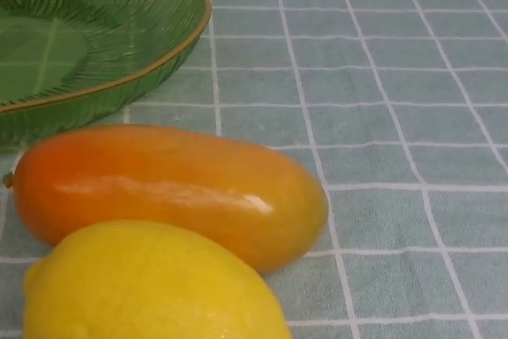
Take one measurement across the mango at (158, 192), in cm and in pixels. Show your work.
Physical span ≈ 11.8 cm
Edges: (14, 173), (327, 215)
Span in the image = √((327 - 14)² + (215 - 173)²) = 316 px
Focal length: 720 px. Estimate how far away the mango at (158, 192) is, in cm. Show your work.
Distance = focal length · physical span / span in the image = 720 · 11.8 / 316 = 26.9 cm
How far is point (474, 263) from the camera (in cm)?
31.3
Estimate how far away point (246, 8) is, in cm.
47.5
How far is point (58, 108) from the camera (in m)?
0.333
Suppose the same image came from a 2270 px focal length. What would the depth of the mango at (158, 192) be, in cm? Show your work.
Distance = focal length · physical span / span in the image = 2270 · 11.8 / 316 = 84.8 cm
